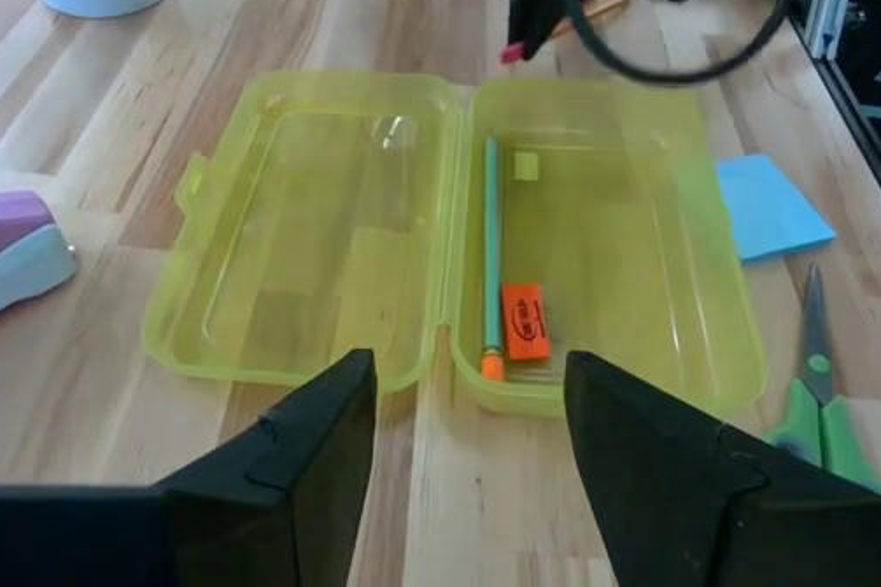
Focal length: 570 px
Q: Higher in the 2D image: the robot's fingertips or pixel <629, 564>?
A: In the 2D image, the robot's fingertips appear higher than pixel <629, 564>.
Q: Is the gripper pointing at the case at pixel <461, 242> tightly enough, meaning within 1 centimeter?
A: no
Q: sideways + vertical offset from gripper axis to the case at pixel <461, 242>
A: It's 0.3 inches right and 1.4 inches down in the gripper's frame.
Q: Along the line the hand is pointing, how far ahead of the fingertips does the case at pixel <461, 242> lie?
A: Estimated 8.6 inches.
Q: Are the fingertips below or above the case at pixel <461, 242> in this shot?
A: The fingertips appear below the case at pixel <461, 242> in the shot.
